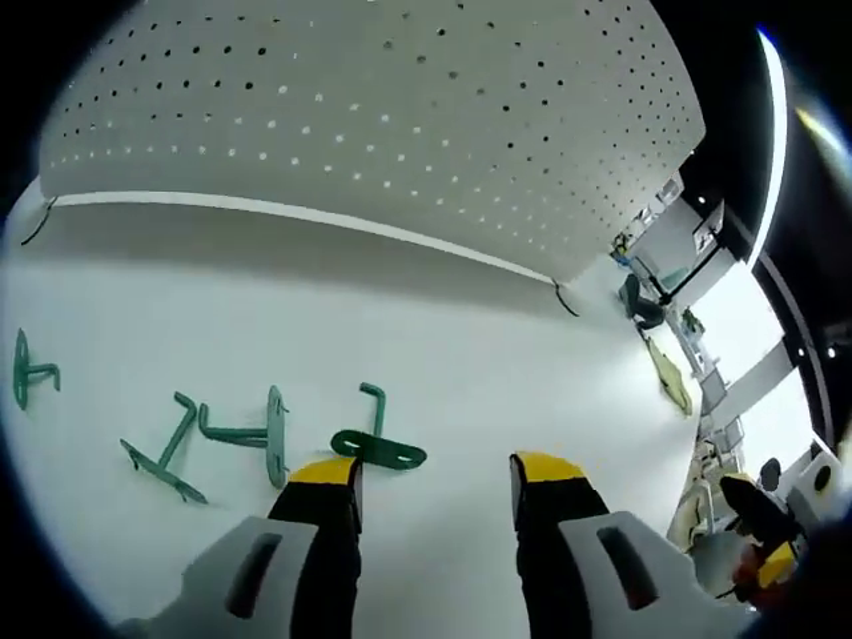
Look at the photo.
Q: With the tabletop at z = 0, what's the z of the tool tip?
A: Approx. 1.0 inches
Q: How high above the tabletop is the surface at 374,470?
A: Approx. 0.0 inches
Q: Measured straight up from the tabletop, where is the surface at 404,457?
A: Approx. 0.6 inches
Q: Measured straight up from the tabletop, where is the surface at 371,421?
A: Approx. 0.0 inches
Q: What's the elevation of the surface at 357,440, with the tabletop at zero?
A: Approx. 0.6 inches
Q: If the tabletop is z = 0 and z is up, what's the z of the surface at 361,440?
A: Approx. 0.6 inches
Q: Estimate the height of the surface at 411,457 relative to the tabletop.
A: Approx. 0.7 inches
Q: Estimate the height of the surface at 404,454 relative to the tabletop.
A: Approx. 0.7 inches
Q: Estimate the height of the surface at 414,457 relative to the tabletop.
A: Approx. 0.7 inches
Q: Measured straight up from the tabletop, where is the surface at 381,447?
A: Approx. 0.7 inches
